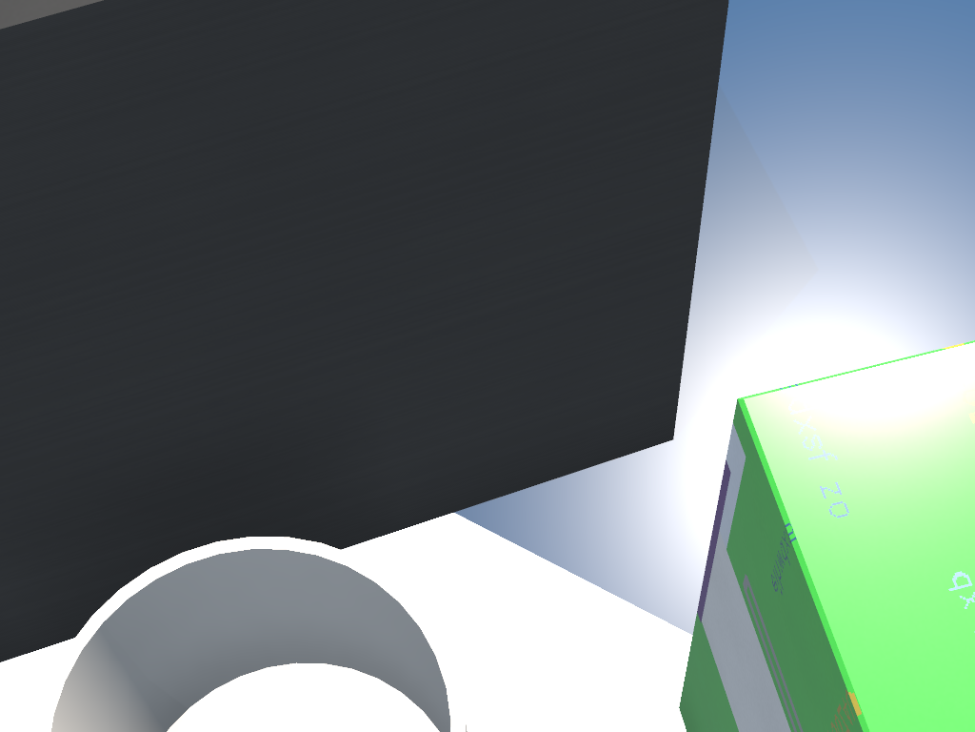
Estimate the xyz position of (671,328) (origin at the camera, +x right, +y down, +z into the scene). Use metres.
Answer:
(0.045, -0.009, 0.414)

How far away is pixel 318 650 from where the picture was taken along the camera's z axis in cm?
42.7

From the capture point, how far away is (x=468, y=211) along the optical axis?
343 millimetres

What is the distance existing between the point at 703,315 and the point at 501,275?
0.134m

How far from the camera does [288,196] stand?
12.57 inches

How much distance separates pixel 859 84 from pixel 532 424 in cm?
17.5

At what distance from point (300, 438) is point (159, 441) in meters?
0.035

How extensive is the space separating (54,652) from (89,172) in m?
0.189

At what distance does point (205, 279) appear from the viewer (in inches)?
13.09

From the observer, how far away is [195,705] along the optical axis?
0.431 meters

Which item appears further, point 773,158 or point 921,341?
point 773,158

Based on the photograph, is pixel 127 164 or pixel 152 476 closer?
pixel 127 164

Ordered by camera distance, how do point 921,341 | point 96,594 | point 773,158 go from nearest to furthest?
point 96,594 → point 921,341 → point 773,158

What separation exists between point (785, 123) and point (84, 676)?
0.901ft

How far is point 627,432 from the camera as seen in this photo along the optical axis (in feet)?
1.490

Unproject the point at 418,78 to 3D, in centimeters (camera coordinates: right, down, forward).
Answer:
(-1.2, -5.1, 30.3)

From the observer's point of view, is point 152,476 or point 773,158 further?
point 773,158

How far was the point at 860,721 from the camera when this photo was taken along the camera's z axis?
260mm

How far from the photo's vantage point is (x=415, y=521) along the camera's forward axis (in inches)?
17.95

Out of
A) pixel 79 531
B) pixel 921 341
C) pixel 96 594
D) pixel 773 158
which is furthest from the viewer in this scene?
pixel 773 158

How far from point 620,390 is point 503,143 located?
0.391ft

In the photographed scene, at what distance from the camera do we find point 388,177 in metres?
0.325

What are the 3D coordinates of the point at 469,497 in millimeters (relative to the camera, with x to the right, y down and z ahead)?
(-5, 35, 455)
